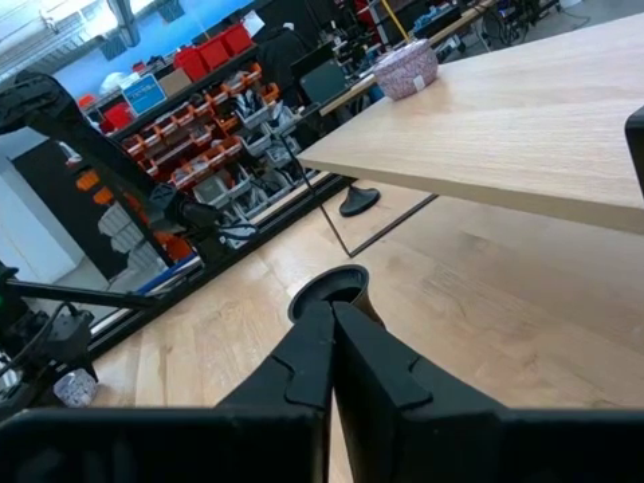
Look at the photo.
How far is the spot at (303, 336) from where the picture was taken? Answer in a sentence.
The camera is separated from the spot at (303, 336) by 8.3 centimeters.
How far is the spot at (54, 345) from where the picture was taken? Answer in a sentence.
The camera is separated from the spot at (54, 345) by 52.7 centimeters.
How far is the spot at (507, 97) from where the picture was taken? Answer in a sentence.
The camera is separated from the spot at (507, 97) by 30.5 centimeters.
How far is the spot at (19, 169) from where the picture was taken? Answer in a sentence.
The camera is separated from the spot at (19, 169) by 351.4 centimeters.
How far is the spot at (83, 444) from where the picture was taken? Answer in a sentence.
The camera is separated from the spot at (83, 444) by 3.4 centimeters.
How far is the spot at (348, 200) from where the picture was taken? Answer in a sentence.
The camera is separated from the spot at (348, 200) by 72.3 centimeters.
